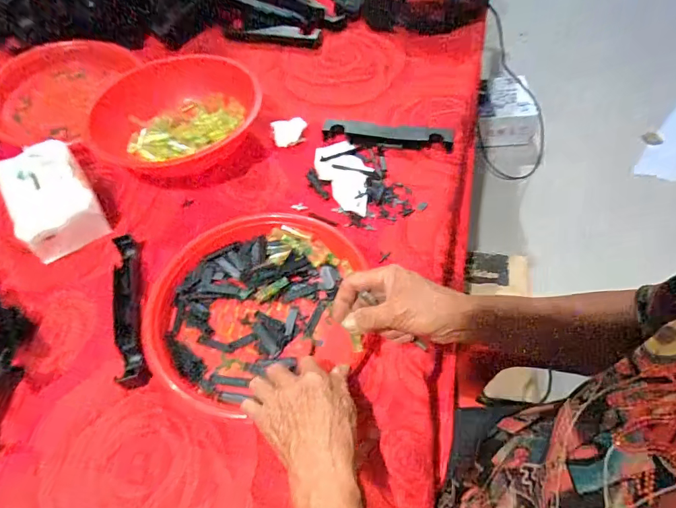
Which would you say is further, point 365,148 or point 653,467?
point 365,148

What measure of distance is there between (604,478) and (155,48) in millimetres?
974

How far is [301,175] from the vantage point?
2.065 ft

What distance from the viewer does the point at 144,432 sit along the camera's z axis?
418mm

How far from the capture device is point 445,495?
0.413 m

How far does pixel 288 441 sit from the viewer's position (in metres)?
0.330

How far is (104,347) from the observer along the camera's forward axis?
478 mm

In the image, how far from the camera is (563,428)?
0.889 ft

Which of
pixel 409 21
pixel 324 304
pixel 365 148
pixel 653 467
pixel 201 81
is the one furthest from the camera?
pixel 409 21

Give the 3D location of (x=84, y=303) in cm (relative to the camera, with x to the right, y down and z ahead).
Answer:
(-30.5, 6.0, 51.0)

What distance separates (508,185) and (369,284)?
42.45 inches

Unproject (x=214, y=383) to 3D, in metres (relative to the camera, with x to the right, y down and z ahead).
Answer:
(-0.131, 0.138, 0.446)

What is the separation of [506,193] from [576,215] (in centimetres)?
45.9

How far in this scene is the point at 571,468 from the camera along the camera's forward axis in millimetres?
247

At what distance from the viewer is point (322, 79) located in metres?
0.763

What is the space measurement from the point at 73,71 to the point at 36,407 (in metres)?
0.616

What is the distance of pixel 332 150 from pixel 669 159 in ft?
4.642

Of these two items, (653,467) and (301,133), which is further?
(301,133)

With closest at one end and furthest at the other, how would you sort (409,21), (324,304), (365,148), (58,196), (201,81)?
(324,304) → (58,196) → (365,148) → (201,81) → (409,21)

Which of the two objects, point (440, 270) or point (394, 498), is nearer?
point (394, 498)

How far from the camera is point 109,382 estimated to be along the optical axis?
45.4 cm

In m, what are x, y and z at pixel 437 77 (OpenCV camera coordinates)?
(0.184, -0.323, 0.779)

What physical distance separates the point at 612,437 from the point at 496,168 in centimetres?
120.9
